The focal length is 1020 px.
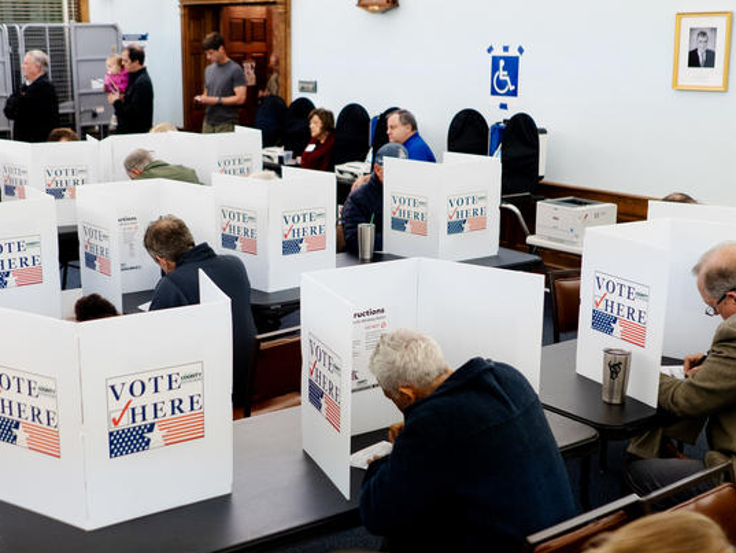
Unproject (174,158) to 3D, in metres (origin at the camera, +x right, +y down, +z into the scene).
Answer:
(-1.29, -0.78, 6.71)

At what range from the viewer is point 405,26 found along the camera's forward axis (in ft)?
27.5

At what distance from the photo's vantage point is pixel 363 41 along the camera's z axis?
8810mm

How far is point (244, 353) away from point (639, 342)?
1.41 meters

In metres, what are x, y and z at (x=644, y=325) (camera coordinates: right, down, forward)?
(0.88, 0.16, 3.28)

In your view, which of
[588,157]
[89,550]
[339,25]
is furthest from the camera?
[339,25]

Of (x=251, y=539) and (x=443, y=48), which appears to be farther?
(x=443, y=48)

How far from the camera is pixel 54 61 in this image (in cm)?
1049

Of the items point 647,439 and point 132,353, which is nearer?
point 132,353

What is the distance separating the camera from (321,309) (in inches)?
107

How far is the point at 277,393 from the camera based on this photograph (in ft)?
12.3

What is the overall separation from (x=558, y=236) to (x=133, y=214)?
9.88 feet

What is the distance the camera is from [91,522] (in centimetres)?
239

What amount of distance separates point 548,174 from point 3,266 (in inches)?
166

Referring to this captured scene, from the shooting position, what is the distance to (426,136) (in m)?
8.31

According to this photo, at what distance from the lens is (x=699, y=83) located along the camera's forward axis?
6.31m

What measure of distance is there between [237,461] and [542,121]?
5.09 metres

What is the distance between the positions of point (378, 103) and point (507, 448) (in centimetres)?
682

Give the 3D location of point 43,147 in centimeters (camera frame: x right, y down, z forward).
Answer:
(-194, -77, 599)

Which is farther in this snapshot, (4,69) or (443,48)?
(4,69)

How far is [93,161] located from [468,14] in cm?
316

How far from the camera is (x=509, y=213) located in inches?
296

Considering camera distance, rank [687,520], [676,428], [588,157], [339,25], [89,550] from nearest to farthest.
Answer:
[687,520] → [89,550] → [676,428] → [588,157] → [339,25]
